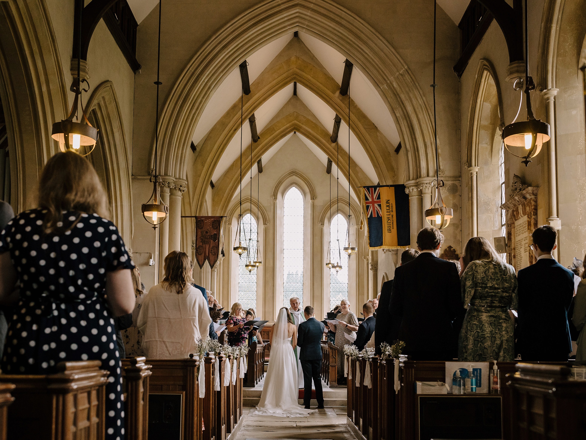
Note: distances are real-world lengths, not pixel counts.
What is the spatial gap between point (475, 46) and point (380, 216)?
10.1 feet

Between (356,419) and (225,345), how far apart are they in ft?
5.53

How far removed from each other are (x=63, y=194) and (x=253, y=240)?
755 inches

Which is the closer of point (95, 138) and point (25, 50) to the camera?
point (95, 138)

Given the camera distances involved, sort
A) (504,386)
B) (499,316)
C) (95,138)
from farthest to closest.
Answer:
(95,138)
(499,316)
(504,386)

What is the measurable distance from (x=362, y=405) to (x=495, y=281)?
105 inches

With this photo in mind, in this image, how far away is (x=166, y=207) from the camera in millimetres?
9157

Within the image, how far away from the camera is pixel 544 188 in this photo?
6635 millimetres

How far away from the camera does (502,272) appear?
3765mm

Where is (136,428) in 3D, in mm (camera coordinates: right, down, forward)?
(-732, 971, 2892)

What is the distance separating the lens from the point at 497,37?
8.28 meters

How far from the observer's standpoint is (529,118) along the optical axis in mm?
5211

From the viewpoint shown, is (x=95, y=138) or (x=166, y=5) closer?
(x=95, y=138)

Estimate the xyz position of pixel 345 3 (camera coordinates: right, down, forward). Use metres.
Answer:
(0.90, -3.71, 10.64)

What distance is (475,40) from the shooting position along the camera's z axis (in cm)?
918

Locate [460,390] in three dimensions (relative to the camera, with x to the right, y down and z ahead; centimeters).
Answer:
(94, 95, 348)

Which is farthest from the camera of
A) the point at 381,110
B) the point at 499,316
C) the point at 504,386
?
the point at 381,110

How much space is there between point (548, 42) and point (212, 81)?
5.76m

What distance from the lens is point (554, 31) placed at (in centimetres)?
651

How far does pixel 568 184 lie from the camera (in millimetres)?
6476

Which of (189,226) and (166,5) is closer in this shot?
(166,5)

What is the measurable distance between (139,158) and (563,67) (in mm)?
6781

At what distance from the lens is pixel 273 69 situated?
1391 cm
